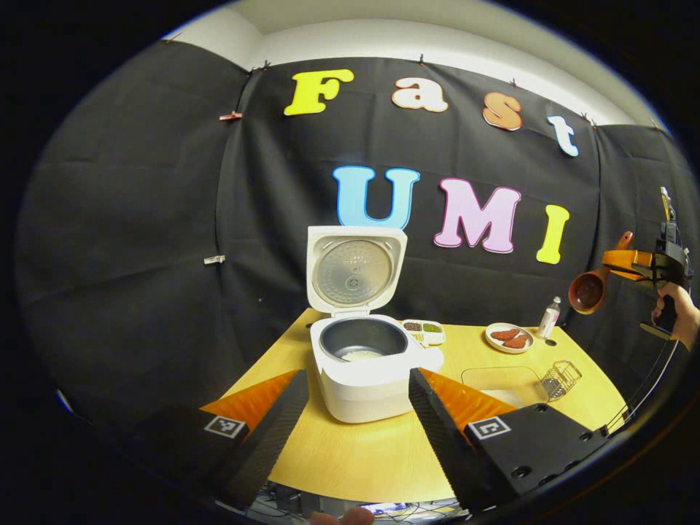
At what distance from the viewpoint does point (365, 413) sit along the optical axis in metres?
0.36

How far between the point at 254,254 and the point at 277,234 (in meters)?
0.15

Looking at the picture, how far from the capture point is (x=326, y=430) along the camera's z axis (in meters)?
0.36

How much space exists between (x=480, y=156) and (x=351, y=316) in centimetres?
82.7

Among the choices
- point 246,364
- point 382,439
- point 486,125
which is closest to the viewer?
point 382,439

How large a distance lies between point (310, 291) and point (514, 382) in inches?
25.90

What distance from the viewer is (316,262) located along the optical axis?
0.54m

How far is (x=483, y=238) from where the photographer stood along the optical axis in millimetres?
825

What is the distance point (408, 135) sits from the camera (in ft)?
2.52

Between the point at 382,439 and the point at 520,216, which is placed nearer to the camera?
the point at 382,439

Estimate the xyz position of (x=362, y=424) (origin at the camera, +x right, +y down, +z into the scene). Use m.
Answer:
(0.022, 0.385, 0.379)

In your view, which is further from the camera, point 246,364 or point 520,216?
point 246,364

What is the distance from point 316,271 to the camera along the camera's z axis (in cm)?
54.7

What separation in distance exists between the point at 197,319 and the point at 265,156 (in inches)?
32.25

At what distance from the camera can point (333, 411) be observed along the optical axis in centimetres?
37.8

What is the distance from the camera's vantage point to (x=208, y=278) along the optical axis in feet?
2.86

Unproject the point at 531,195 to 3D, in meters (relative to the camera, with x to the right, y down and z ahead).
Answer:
(0.761, -0.329, 0.726)

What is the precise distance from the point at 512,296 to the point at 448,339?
16.05 inches

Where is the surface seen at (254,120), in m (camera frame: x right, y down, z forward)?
(-0.433, -0.726, 0.801)

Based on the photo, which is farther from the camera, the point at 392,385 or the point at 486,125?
the point at 486,125

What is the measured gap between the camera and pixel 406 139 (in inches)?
30.44

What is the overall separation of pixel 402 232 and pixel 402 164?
0.44m

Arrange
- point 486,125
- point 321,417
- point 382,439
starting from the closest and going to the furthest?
point 382,439 < point 321,417 < point 486,125
